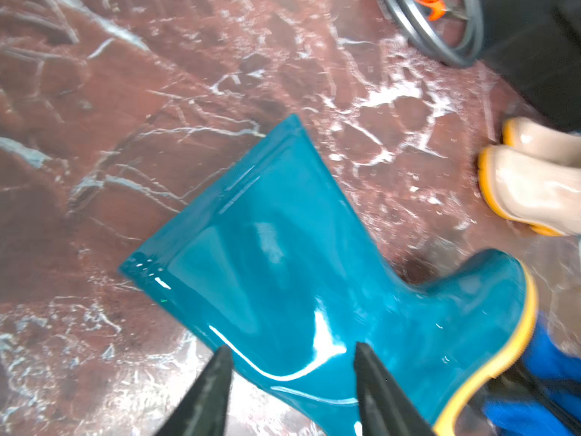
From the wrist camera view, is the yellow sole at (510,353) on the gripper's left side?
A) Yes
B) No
B) No

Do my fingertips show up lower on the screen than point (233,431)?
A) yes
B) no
B) no

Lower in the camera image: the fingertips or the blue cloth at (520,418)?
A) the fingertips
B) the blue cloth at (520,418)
B) the blue cloth at (520,418)

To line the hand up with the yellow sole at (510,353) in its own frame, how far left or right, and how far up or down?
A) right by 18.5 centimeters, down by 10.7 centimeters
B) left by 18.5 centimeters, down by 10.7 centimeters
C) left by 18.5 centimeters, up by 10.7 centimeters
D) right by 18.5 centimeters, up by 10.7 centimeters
A) right by 18.5 centimeters, down by 10.7 centimeters

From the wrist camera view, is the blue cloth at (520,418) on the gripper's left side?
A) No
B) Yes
A) No

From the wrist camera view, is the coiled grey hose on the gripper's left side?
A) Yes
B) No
B) No

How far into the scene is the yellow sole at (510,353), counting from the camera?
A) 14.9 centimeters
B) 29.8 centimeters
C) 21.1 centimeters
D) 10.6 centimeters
C) 21.1 centimeters

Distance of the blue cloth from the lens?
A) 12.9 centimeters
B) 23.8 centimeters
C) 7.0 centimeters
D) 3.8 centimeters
B) 23.8 centimeters

